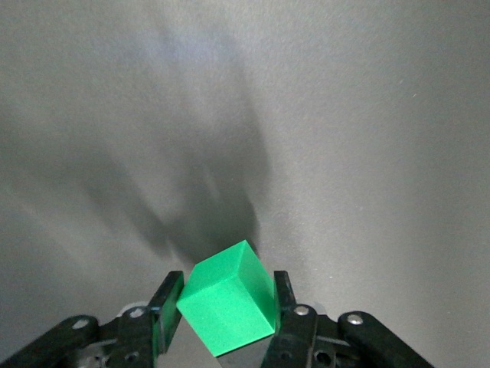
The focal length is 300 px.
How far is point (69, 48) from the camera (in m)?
0.139
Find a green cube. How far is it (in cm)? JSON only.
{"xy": [227, 298], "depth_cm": 13.4}
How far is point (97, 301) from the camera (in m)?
0.185
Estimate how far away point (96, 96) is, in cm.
14.8
